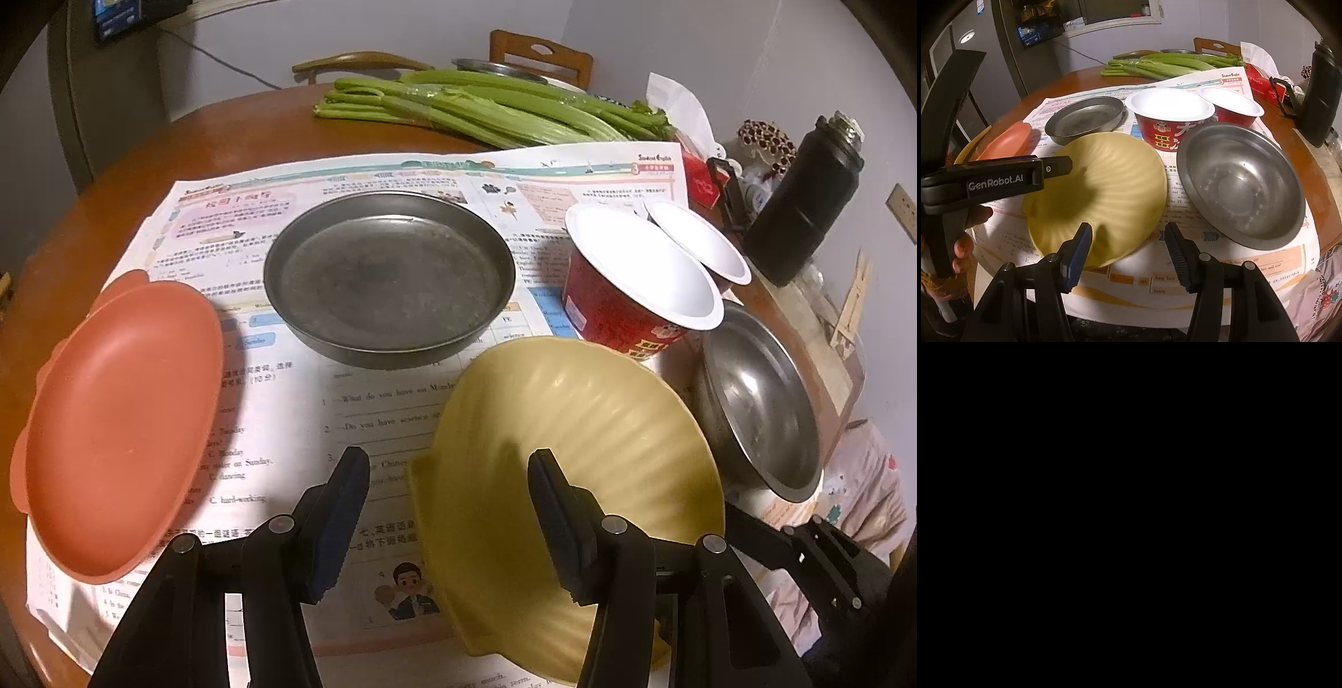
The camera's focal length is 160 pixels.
How far off is the orange plate at (x=1008, y=142) from the steel bowl at (x=1239, y=184)?
[A] 39.8 cm
[B] 20.0 cm
=> A
From the camera, how far is the yellow ribbed plate at (x=1103, y=189)?
[A] 16.4 cm
[B] 29.1 cm
=> A
Next: the dark metal plate at (x=1084, y=116) or the steel bowl at (x=1239, y=184), which is closer to the camera?
[A] the steel bowl
[B] the dark metal plate
=> A
Depth reading at the orange plate at (x=1008, y=142)?
[A] 25.6 cm
[B] 13.1 cm
=> A
Tell me how far into the scene the spot at pixel (x=1123, y=81) sits, measured from the camera.
[A] 9.3 cm
[B] 38.8 cm
[C] 19.0 cm
[D] 79.2 cm
=> B
